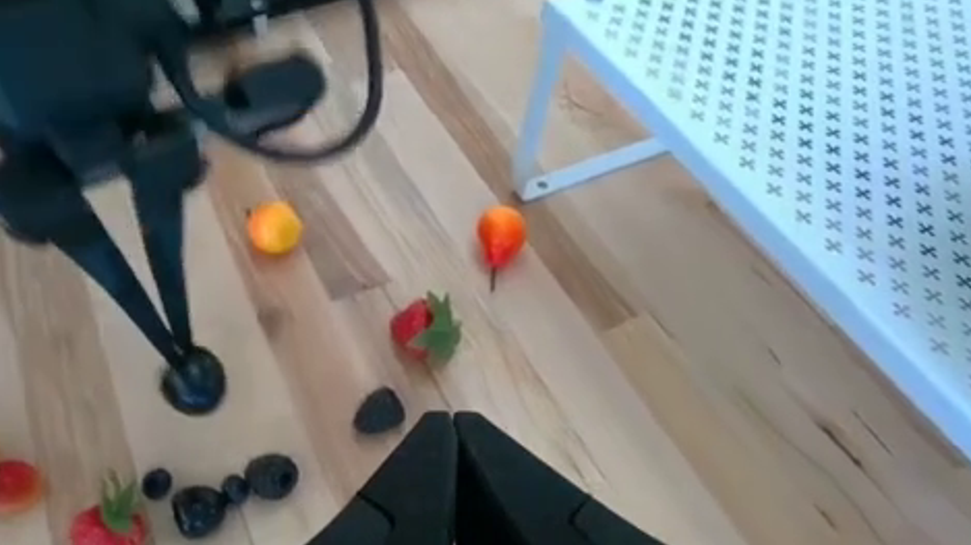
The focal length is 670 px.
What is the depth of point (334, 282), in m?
0.409
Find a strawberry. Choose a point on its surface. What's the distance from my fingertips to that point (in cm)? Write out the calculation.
Where the fingertips would meet: pixel (453, 438), depth ≈ 10.9 cm
Strawberry: pixel (106, 535), depth ≈ 30.2 cm
Forward = object depth − fingertip depth = 30.2 − 10.9 = 19.3 cm
Right of the fingertips ≈ -13.8 cm
Down from the fingertips ≈ 7.7 cm
Straight-line distance = √(forward² + right² + down²) = √(19.3² + (-13.8)² + 7.7²) = 24.9 cm
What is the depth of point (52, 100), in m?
0.201
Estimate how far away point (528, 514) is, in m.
0.070
